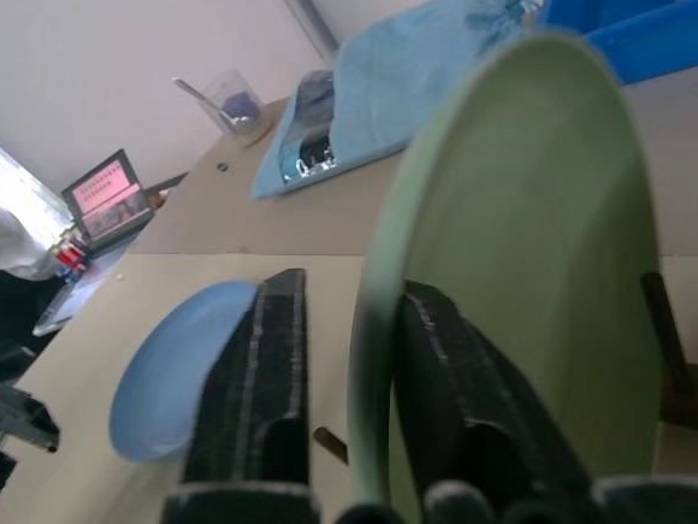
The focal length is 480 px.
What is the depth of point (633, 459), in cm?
15.9
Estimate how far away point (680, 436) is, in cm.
20.1
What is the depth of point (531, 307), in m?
0.156
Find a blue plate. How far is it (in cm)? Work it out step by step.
Pixel: (153, 410)
Endpoints: (131, 460), (211, 286)
Apparent span = sqrt((211 - 131)^2 + (460 - 286)^2) = 192 px
Real span: about 17.7 cm
Distance = focal length * real span / apparent span = 480 * 17.7 / 192 = 44.2 cm
